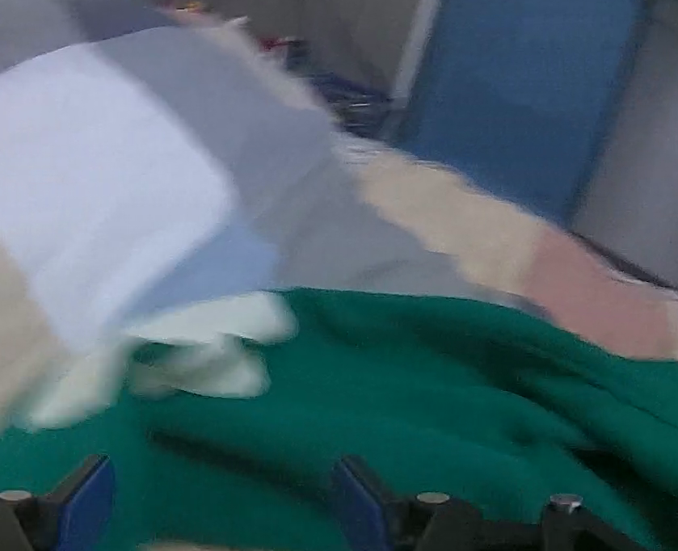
<question>I want to know how far the green garment at (510, 403) is from the camera. (in centimetres) Number only.</question>
<answer>34.8</answer>
<question>Could you estimate how far the blue panel at (526, 64) is from the camera, in centimetres? Number only.</question>
<answer>111.0</answer>
<question>Tell me: the spot at (510, 422) or the spot at (403, 94), which is nearer the camera?</question>
<answer>spot at (510, 422)</answer>
<question>Guess how far the spot at (73, 46) is from the lens. (in centimetres) Number only.</question>
<answer>40.6</answer>
<question>How distant is the blue panel at (526, 64) from the green garment at (510, 403), in centimetres? Number only.</question>
<answer>94.8</answer>
